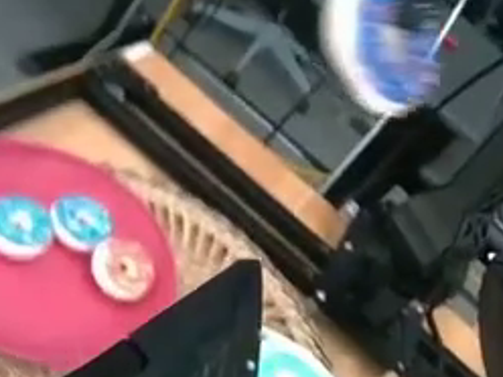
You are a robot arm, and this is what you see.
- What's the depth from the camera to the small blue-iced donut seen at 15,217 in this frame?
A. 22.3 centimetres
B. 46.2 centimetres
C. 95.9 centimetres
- B
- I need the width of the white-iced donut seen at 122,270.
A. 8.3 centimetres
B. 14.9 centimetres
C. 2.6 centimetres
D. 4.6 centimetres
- D
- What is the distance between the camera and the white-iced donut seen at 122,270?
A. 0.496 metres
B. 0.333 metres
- A
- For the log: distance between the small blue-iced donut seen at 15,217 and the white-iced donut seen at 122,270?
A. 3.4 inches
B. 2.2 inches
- A
